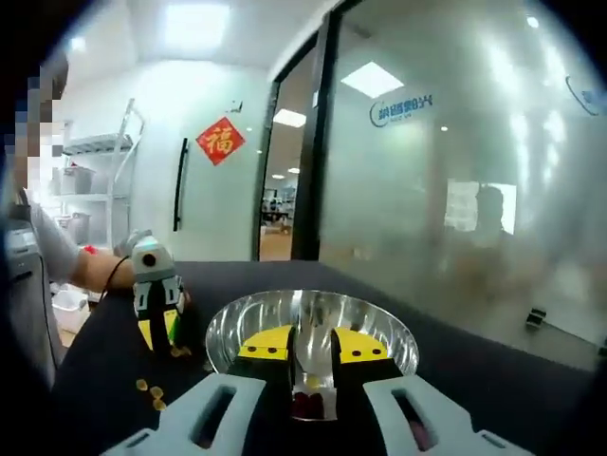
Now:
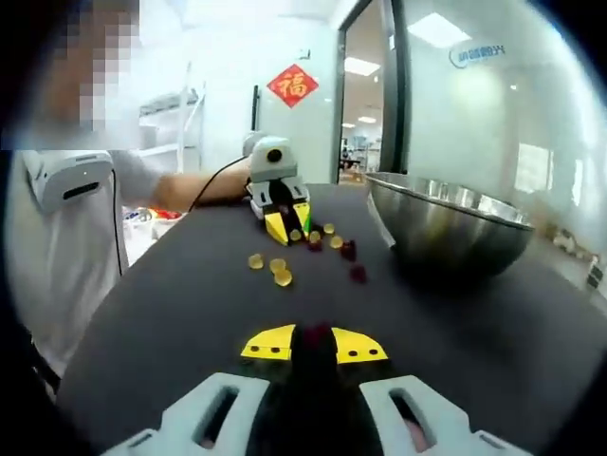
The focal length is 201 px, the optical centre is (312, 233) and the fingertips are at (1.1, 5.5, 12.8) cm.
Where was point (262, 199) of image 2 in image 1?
[140, 303]
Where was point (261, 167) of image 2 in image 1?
[141, 269]
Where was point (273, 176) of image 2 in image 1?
[153, 278]
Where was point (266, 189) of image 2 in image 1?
[146, 291]
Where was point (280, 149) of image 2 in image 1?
[153, 254]
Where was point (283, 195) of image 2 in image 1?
[158, 299]
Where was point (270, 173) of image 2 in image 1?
[150, 275]
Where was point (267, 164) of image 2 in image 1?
[145, 267]
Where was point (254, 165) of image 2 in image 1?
[135, 267]
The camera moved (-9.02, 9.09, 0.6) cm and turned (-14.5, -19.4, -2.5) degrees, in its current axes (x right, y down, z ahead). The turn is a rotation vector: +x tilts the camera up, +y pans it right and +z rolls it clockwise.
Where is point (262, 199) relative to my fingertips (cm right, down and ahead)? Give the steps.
In image 1: (140, 303)
Lens distortion: too large to triangulate
Depth by eye ≈ 29.0 cm
Right of the camera ≈ -7.5 cm
Down from the camera ≈ -5.0 cm
From the fingertips = (right, down, depth) - fingertips = (-7.5, -5.0, 29.0) - (1.1, 5.5, 12.8) = (-8.6, -10.5, 16.2) cm
Between the fingers? no
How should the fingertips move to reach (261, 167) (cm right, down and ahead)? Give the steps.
In image 1: (141, 269)
Lens distortion: too large to triangulate
Depth by eye ≈ 29.3 cm
Right of the camera ≈ -7.9 cm
Down from the camera ≈ -10.2 cm
From the fingertips = (right, down, depth) - fingertips = (-7.9, -10.2, 29.3) - (1.1, 5.5, 12.8) = (-9.0, -15.7, 16.5) cm
Between the fingers? no
